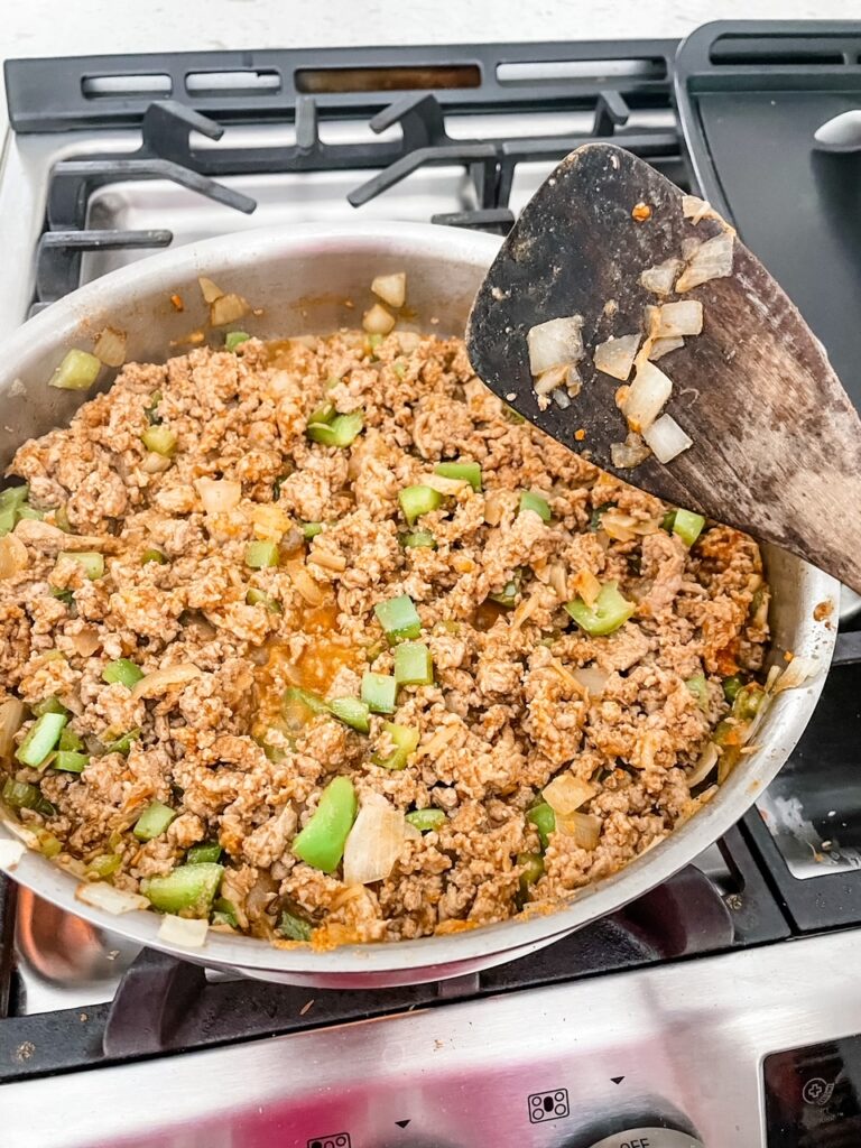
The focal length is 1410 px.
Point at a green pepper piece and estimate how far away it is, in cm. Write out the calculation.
Location: (329, 826)
Edge pixels: (314, 867), (348, 777)
Size in pixels = sqrt((348 - 314)^2 + (867 - 777)^2) = 96 px
Physical size: about 3.0 cm
Depth = focal length * physical size / size in pixels = 1410 * 3.0 / 96 = 44.1 cm
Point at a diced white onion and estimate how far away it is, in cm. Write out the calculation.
Location: (373, 842)
Edge pixels: (360, 883), (385, 798)
Size in pixels = sqrt((385 - 360)^2 + (883 - 798)^2) = 89 px
Physical size: about 2.9 cm
Depth = focal length * physical size / size in pixels = 1410 * 2.9 / 89 = 45.9 cm
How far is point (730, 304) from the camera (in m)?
0.462
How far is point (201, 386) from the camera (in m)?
0.545
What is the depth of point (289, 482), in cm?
53.0
